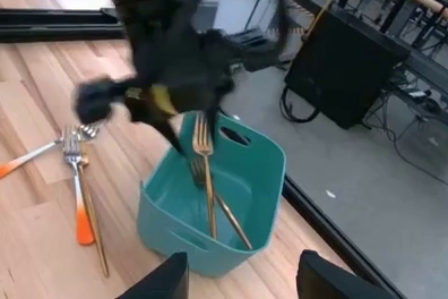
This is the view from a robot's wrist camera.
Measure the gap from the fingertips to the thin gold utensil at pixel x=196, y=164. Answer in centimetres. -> The Euclidean distance from the gripper fingertips to the thin gold utensil at pixel x=196, y=164 is 38.9 cm.
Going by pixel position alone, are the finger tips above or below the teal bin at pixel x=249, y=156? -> In the picture, the finger tips are below the teal bin at pixel x=249, y=156.
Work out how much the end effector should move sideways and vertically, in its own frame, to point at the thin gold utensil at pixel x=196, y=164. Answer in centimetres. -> The in-plane displacement from the gripper axis to the thin gold utensil at pixel x=196, y=164 amounts to 3.3 cm left and 6.9 cm down.
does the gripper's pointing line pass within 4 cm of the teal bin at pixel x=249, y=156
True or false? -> false
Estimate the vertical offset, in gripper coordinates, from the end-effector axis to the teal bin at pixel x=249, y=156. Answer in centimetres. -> The up/down offset of the teal bin at pixel x=249, y=156 from the tool axis, in the end effector's frame, is 6.4 cm down.
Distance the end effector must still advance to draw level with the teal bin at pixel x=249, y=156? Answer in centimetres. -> The approach-axis offset between the TCP and the teal bin at pixel x=249, y=156 is 40.5 cm.
